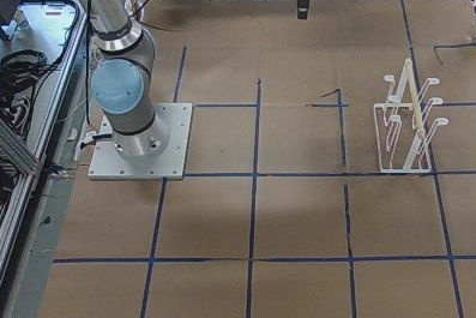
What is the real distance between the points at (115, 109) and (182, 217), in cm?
30.3
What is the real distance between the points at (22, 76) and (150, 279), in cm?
176.5
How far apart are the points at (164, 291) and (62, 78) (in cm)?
172.8
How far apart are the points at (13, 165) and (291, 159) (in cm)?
142.3
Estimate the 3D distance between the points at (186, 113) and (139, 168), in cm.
21.1
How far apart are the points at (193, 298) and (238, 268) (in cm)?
12.1
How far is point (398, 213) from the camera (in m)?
1.12
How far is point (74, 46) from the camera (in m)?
2.38
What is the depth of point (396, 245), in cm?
107.6
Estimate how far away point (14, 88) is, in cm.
217.7
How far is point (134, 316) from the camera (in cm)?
99.7
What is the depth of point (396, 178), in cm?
117.0
